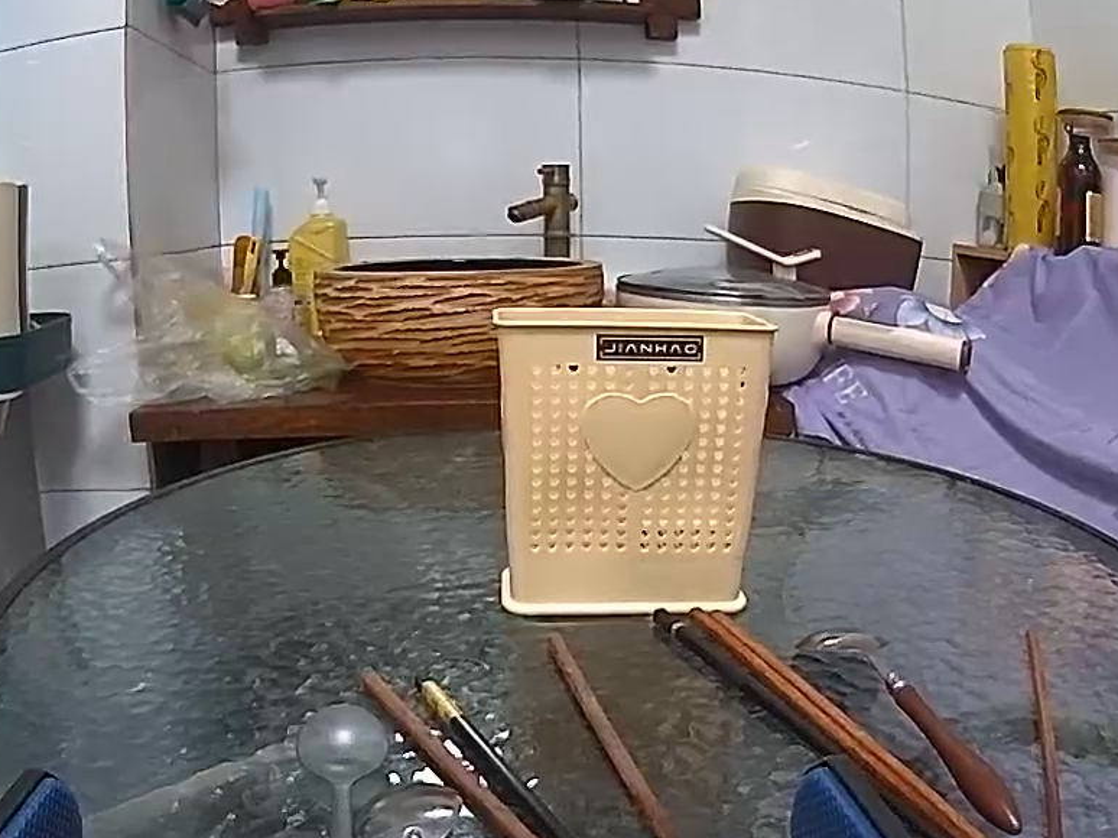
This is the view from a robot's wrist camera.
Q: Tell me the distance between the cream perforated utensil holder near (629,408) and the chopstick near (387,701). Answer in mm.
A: 184
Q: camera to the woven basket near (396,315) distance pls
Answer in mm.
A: 1027
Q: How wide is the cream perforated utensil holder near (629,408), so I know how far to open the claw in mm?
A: 132
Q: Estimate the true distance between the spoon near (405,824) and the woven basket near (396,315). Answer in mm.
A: 811
